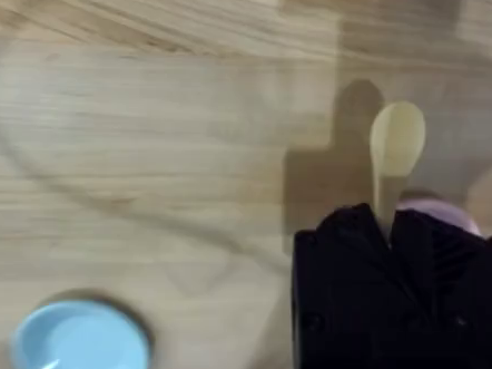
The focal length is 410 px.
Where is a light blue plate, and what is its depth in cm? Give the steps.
Location: (80, 341)
Endpoints: (10, 343), (147, 343)
Apparent span = 147 - 10 = 137 px
Actual span ~ 8.1 cm
Depth = focal length * actual span / apparent span = 410 * 8.1 / 137 = 24.2 cm
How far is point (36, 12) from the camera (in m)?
0.19
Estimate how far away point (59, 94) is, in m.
0.20
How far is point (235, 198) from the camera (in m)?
0.23
